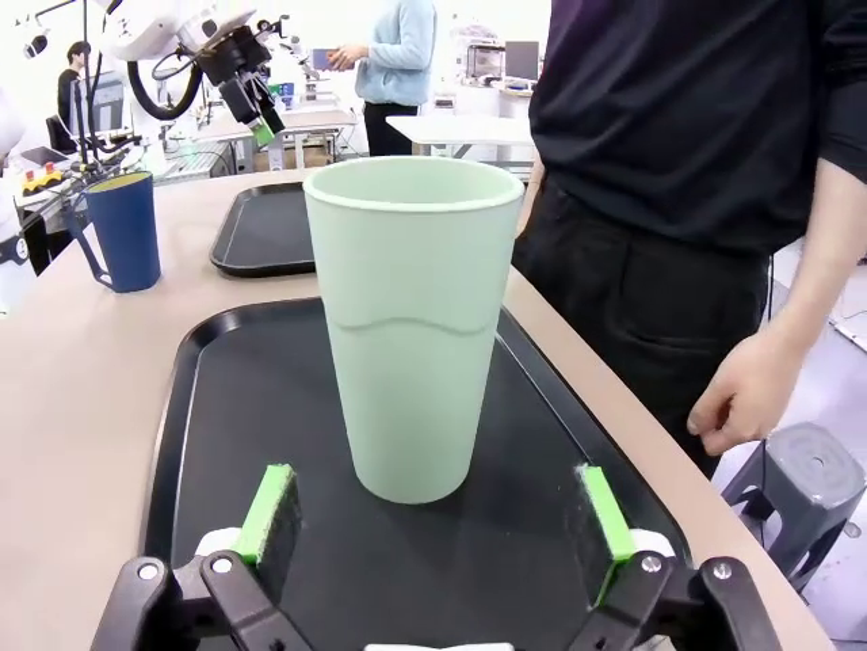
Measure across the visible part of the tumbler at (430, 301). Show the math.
Physical span ≈ 16.9 cm
Endpoints: (408, 156), (459, 484)
Span in the image = √((459 - 408)² + (484 - 156)²) = 332 px
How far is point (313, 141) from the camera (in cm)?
354.1
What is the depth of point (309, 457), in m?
0.274
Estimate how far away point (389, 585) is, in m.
0.206
